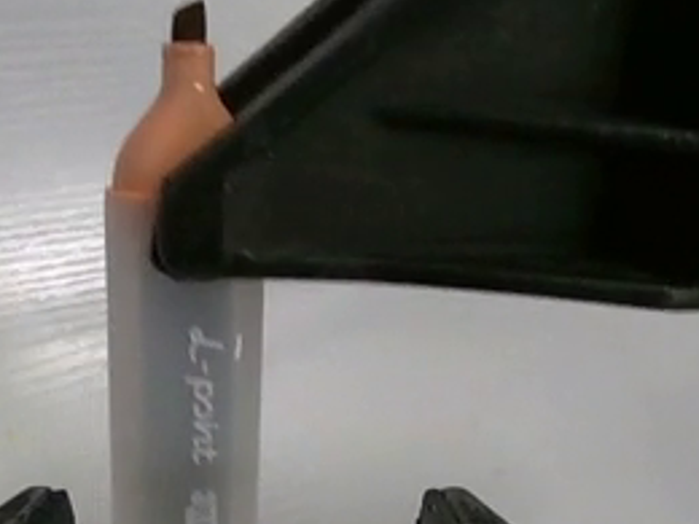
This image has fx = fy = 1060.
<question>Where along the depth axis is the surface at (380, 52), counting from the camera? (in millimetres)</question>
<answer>145</answer>
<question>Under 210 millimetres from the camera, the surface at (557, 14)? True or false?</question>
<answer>True</answer>
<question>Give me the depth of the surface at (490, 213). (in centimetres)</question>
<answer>15.6</answer>
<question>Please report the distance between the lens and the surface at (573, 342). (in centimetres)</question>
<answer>41.7</answer>
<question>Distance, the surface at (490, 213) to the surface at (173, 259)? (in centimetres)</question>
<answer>4.6</answer>
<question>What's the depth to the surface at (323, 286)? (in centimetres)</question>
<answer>35.7</answer>
